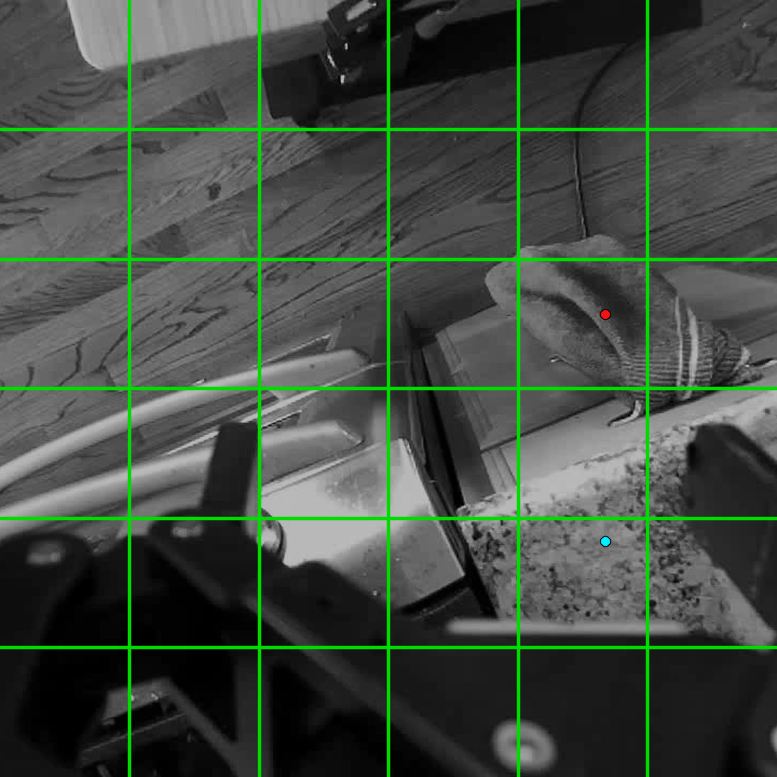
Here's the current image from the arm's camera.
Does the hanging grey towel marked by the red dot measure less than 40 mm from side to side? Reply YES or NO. NO
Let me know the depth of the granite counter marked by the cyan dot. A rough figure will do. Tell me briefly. 504 mm from the camera.
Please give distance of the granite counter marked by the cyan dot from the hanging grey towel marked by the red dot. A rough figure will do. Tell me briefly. It's about 222 mm.
